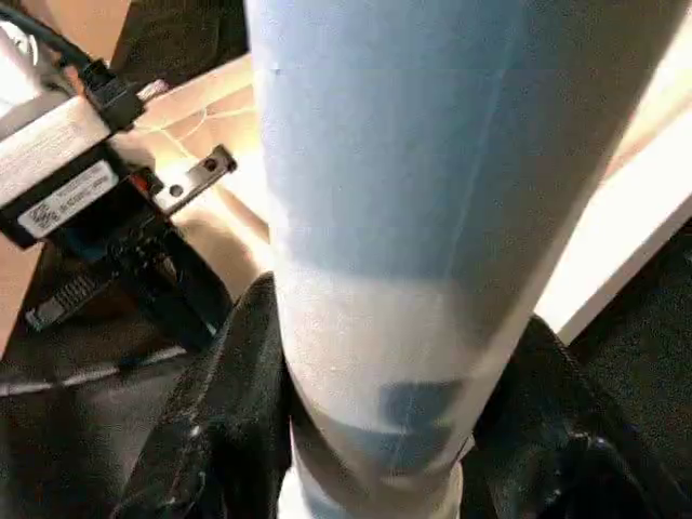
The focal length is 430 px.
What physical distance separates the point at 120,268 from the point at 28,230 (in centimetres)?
4.8

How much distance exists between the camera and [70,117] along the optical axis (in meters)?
0.16

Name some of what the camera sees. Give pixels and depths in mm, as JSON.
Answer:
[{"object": "white label", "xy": [57, 201], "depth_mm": 165}, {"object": "upright leg", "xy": [433, 216], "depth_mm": 45}]

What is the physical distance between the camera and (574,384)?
0.07 meters

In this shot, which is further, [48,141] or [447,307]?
[48,141]

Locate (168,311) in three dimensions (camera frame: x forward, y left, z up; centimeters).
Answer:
(22.3, 9.2, -2.4)

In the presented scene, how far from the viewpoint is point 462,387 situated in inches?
2.62

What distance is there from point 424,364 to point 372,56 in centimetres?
4.1

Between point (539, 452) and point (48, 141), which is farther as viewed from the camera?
point (48, 141)

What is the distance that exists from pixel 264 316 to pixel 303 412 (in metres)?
0.02

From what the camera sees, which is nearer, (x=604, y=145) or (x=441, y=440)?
(x=604, y=145)

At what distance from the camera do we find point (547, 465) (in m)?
0.07

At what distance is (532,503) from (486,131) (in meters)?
0.06

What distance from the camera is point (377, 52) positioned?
0.04 meters

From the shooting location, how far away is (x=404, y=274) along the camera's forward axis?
0.05m

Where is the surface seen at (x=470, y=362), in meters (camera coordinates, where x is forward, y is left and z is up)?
(0.063, -0.018, -0.014)

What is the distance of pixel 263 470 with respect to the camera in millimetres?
66

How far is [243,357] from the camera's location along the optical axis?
0.07 meters
